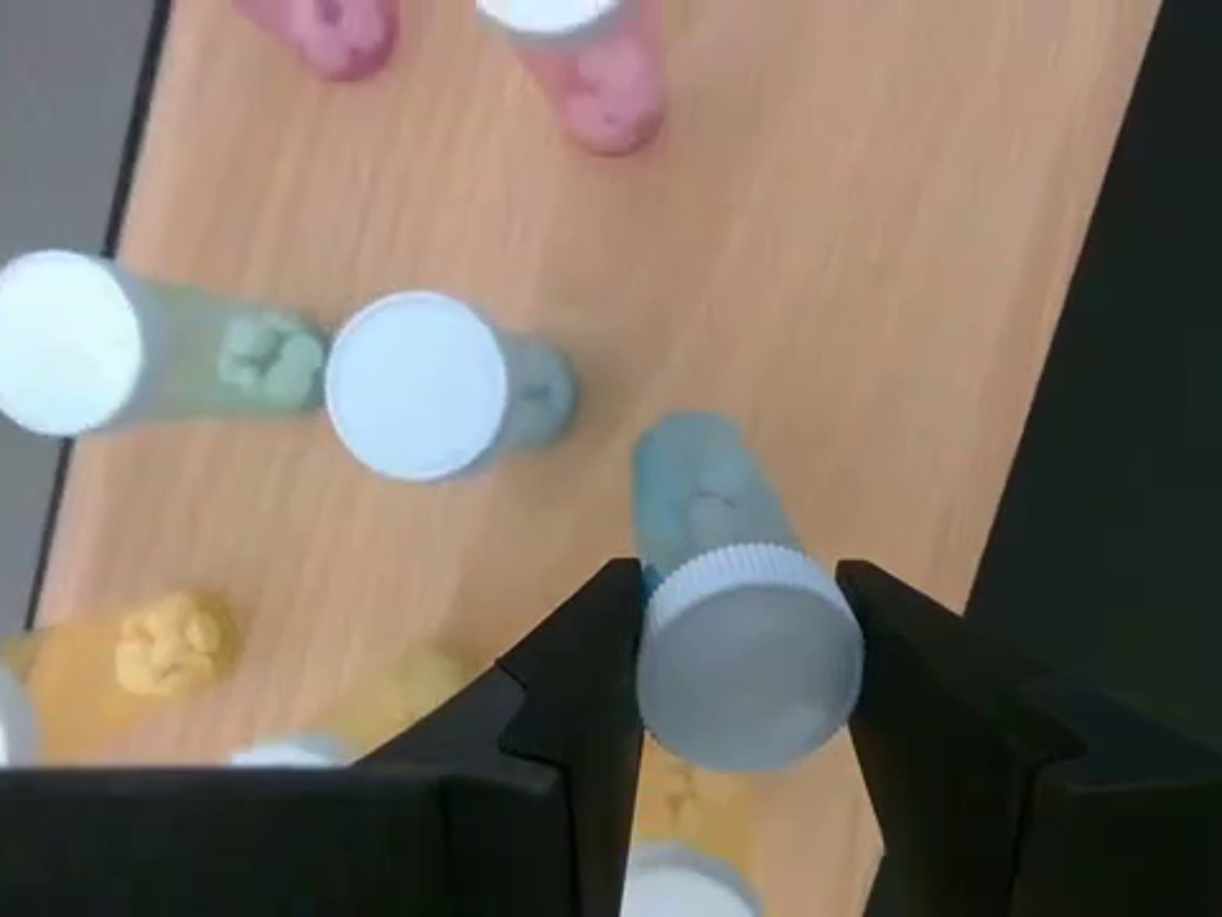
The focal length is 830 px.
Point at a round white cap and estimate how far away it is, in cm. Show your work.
Pixel: (57, 347)
Edge pixels: (56, 250), (56, 434)
Size in pixels = 434 - 250 = 184 px
Physical size ≈ 2.6 cm
Depth = focal length × physical size / size in pixels = 830 × 2.6 / 184 = 11.7 cm
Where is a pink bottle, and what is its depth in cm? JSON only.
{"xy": [594, 92], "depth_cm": 14.5}
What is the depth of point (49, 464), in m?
0.201
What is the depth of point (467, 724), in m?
0.066
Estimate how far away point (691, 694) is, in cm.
9.1
